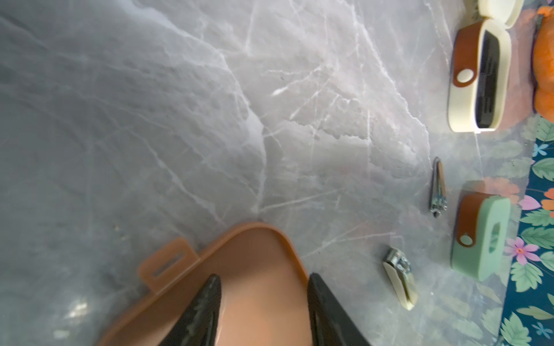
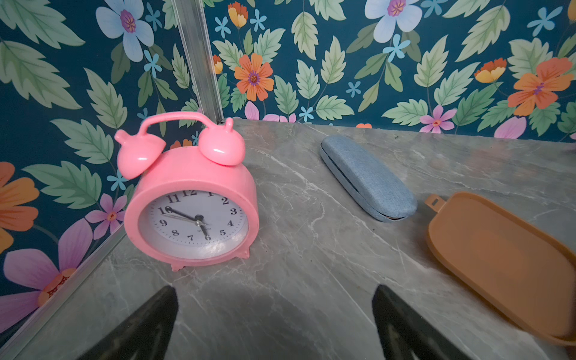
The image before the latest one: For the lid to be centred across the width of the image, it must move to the left.
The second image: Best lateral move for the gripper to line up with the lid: right.
